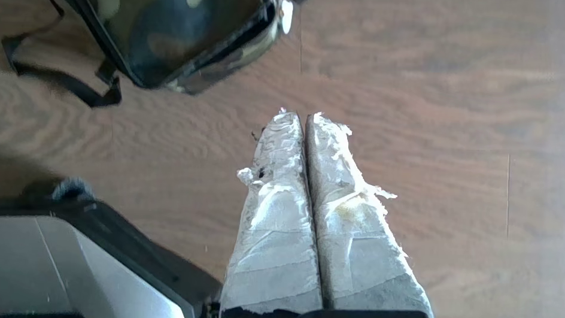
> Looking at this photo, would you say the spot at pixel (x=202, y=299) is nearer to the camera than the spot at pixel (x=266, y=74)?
Yes.
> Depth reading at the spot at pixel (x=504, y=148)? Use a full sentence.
The image puts the spot at pixel (x=504, y=148) at a depth of 60.0 centimeters.
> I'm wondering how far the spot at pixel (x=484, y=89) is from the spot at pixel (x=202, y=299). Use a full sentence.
Between the spot at pixel (x=202, y=299) and the spot at pixel (x=484, y=89), the distance is 50.0 centimeters.
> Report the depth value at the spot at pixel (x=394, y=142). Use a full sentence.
The depth of the spot at pixel (x=394, y=142) is 60.3 centimeters.
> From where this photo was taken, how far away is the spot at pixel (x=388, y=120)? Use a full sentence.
The spot at pixel (x=388, y=120) is at a depth of 59.9 centimeters.
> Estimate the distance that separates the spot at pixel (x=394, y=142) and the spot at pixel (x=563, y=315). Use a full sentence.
The estimated distance from the spot at pixel (x=563, y=315) to the spot at pixel (x=394, y=142) is 39.2 centimeters.
